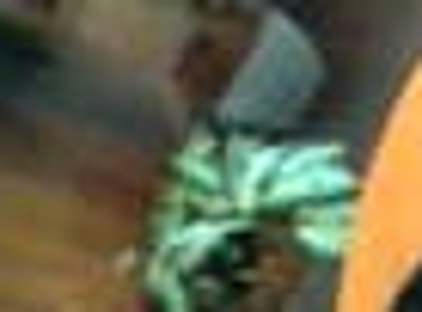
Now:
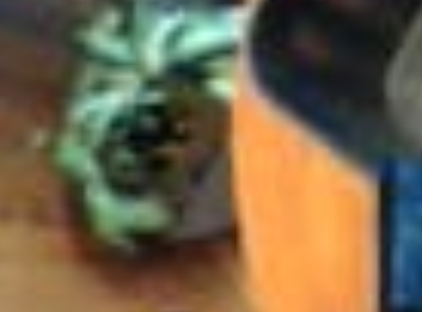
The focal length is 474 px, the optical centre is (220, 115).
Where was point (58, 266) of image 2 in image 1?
out of view
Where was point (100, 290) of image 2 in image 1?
out of view
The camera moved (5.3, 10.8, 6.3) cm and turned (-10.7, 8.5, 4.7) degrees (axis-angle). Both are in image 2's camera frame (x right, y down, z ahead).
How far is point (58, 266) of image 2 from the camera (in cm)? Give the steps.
In image 1: out of view, so can't triangulate
Depth by eye: about 106.9 cm
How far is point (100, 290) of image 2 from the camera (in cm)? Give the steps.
In image 1: out of view, so can't triangulate
Depth by eye: about 107.6 cm
